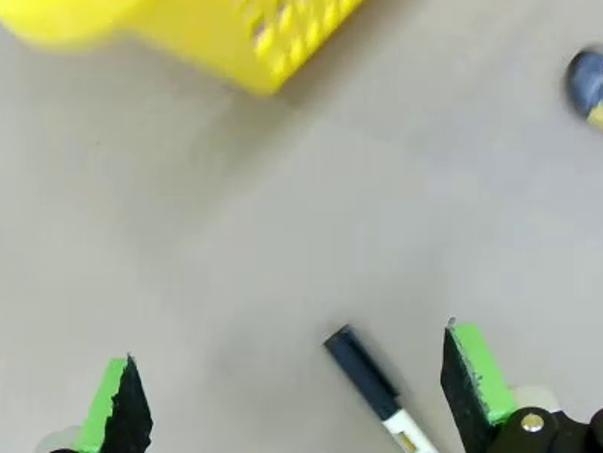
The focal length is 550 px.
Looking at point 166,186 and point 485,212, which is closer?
point 485,212

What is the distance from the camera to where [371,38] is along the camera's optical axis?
278 mm

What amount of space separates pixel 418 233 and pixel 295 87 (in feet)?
0.33

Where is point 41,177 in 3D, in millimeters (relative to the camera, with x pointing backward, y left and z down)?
(-311, 159, -29)

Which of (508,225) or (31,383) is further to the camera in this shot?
(31,383)

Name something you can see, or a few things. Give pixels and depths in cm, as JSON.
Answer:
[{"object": "marker", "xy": [388, 411], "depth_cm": 26.0}]

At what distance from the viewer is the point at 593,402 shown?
0.25 meters

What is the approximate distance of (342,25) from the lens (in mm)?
281

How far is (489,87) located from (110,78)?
8.48 inches

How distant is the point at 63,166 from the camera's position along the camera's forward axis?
0.31 m

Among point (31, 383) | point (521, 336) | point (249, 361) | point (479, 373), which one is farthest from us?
point (31, 383)

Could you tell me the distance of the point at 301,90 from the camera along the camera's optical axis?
284mm

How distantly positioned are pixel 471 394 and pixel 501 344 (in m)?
0.16

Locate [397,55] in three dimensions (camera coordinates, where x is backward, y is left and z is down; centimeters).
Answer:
(-27.5, -5.1, -8.8)

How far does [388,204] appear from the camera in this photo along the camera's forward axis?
273mm

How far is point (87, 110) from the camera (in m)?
0.31

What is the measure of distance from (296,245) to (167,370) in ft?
0.33

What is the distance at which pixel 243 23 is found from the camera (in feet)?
0.60
